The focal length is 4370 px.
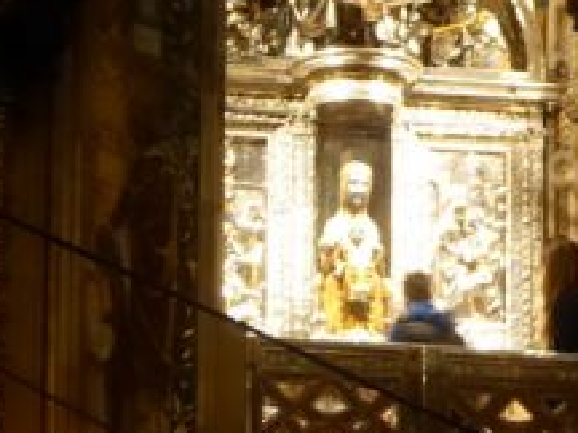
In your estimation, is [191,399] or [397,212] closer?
[191,399]

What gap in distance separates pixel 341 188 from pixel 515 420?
302 cm

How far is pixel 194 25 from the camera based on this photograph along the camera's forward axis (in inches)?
679

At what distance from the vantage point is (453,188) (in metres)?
20.8

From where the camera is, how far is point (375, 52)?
20486 mm

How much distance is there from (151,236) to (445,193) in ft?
13.7

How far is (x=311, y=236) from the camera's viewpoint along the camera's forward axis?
20.4m

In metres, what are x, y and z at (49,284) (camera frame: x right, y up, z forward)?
(-0.87, -0.25, 15.91)

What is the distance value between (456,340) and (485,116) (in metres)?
2.67

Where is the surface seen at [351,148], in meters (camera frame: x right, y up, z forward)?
(0.30, 0.32, 20.56)

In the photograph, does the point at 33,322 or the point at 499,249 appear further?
the point at 499,249

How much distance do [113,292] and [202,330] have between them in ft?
2.08

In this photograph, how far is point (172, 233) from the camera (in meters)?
16.9

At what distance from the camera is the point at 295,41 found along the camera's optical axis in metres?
20.7

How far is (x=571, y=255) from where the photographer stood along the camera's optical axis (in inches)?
753

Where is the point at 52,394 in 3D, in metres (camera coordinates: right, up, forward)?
(-0.84, -0.63, 15.60)

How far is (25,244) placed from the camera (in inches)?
624

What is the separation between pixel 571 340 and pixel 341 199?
2.51m

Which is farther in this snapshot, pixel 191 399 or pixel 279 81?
pixel 279 81

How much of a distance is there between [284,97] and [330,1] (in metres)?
0.52

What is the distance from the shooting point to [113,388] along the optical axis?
16.4 m
